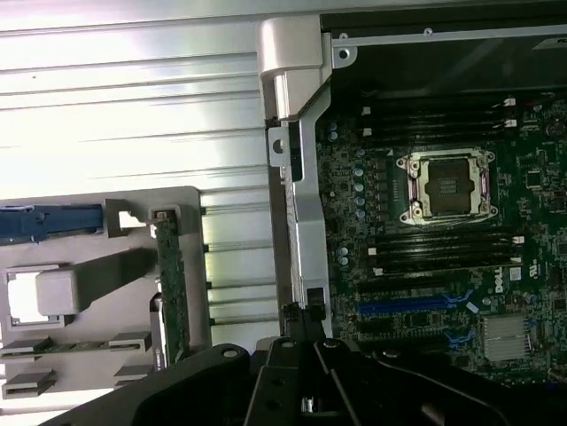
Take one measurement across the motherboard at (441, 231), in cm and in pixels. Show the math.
Real size ≈ 26.4 cm
Edges: (441, 98), (441, 356)
Size in the image = 356 - 98 = 258 px
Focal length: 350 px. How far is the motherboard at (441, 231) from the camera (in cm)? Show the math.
Distance = focal length * real size / size in the image = 350 * 26.4 / 258 = 35.8 cm
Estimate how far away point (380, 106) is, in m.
0.346
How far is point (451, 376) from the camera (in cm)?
9.0
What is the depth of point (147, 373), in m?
0.348
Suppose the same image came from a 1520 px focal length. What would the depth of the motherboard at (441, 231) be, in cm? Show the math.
Distance = focal length * real size / size in the image = 1520 * 26.4 / 258 = 155.5 cm
